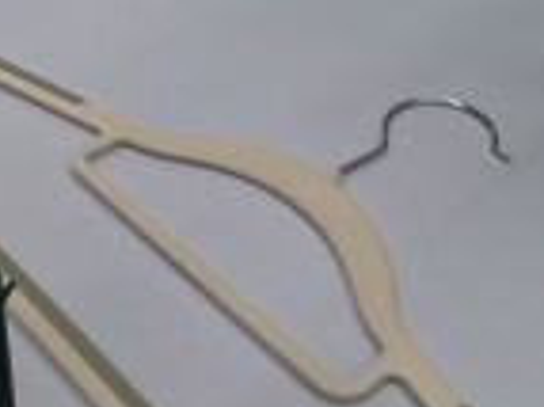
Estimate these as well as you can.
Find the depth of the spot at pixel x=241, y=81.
37.2 cm
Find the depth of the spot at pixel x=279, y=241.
30.0 cm
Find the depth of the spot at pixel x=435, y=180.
32.7 cm
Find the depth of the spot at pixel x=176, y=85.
36.9 cm
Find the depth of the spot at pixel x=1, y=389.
9.0 cm
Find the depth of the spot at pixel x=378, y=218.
31.1 cm
